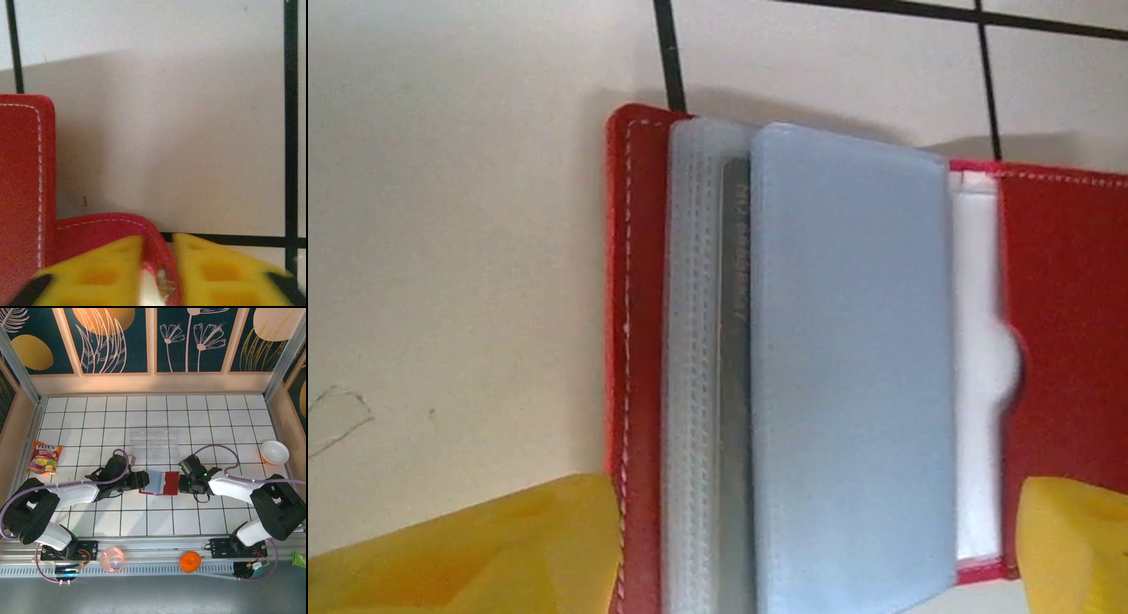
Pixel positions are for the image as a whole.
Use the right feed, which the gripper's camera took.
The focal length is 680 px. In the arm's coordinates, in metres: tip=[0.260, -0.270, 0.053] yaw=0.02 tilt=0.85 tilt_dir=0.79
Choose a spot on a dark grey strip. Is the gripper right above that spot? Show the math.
Dark grey strip: at (734, 446)
Spot straight below the gripper: (702, 471)
Offset right in the image ≈ 0.006 m
Offset up in the image ≈ 0.004 m
Image right, in the arm's axes = (cos(yaw), sin(yaw)) = (cos(0.02), sin(0.02)) = (1.000, 0.020)
Image up, in the arm's axes = (-sin(yaw), cos(yaw)) = (-0.020, 1.000)
Move = offset right × image right + offset up × image up = 0.006 × (1.000, 0.020) + 0.004 × (-0.020, 1.000) = (0.006, 0.004) m
New position = tip + move = (0.260, -0.270) + (0.006, 0.004) = (0.266, -0.266) m
Length of the move = √(0.006² + 0.004²) = 0.007 m
Lined up (within 0.02 m)? 0.007 < 0.02, so yes
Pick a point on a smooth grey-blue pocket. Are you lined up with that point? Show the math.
Smooth grey-blue pocket: at (852, 396)
Spot straight below the gripper: (702, 471)
Offset right in the image ≈ 0.031 m
Offset up in the image ≈ 0.011 m
Image right, in the arm's axes = (cos(yaw), sin(yaw)) = (cos(0.02), sin(0.02)) = (1.000, 0.020)
Image up, in the arm's axes = (-sin(yaw), cos(yaw)) = (-0.020, 1.000)
Move = offset right × image right + offset up × image up = 0.031 × (1.000, 0.020) + 0.011 × (-0.020, 1.000) = (0.031, 0.012) m
New position = tip + move = (0.260, -0.270) + (0.031, 0.012) = (0.291, -0.258) m
Length of the move = √(0.031² + 0.012²) = 0.033 m
Lined up (within 0.02 m)? 0.033 ≥ 0.02, so no
